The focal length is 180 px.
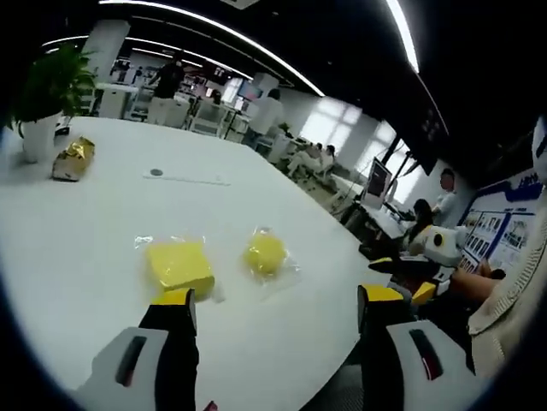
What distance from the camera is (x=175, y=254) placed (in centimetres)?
22.3

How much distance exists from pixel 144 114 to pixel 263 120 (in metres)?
2.134

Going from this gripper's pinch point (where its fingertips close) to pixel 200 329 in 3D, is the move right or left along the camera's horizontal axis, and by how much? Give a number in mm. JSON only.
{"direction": "left", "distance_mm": 100}

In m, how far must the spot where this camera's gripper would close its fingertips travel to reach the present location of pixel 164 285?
0.153

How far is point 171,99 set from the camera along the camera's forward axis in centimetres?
204.2

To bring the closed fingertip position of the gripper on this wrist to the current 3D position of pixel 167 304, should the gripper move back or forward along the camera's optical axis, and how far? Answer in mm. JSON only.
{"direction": "back", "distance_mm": 49}

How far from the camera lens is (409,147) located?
2.301ft

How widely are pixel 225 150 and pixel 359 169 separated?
436.5cm

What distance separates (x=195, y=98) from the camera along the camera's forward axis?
2.627m

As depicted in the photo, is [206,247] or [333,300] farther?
[333,300]

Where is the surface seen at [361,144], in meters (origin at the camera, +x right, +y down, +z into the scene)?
(2.311, -1.673, 4.386)

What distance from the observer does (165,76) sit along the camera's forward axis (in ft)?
5.569

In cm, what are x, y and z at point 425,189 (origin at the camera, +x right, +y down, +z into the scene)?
(361.6, -38.8, 333.9)

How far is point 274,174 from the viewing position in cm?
94.5

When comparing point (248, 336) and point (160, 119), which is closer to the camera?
point (248, 336)

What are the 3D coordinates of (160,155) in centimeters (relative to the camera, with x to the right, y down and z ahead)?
(-40.9, -17.4, 52.0)

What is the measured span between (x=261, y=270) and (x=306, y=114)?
5.976 metres

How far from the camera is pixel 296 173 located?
4.171 meters

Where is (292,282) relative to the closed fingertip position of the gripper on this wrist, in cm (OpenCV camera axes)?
(3.4, 10.8, 22.3)

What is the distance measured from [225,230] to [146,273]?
0.205 meters

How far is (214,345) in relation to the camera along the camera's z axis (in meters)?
0.173

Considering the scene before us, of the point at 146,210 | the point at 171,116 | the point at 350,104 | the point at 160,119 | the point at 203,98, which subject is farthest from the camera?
the point at 350,104

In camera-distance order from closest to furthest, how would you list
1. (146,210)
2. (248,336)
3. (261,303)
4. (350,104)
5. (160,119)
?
1. (248,336)
2. (261,303)
3. (146,210)
4. (160,119)
5. (350,104)

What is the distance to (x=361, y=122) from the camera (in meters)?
4.345

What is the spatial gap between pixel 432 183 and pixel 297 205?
449.8cm

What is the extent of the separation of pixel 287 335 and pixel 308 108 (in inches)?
243.82
